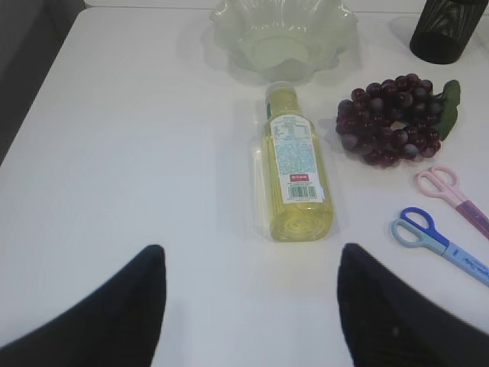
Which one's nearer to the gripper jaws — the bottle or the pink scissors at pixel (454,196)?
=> bottle
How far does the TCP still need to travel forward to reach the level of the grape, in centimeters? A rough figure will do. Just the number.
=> 36
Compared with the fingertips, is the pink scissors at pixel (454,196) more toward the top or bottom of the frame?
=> top
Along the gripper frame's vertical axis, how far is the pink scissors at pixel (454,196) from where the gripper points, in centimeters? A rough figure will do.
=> down 10
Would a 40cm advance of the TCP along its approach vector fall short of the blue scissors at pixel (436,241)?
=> no
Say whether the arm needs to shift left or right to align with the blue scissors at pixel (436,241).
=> right
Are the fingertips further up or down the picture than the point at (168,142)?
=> down
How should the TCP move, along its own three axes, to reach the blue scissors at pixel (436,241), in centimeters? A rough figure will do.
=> right 19, down 13, forward 23
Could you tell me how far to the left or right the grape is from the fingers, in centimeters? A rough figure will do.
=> right 18
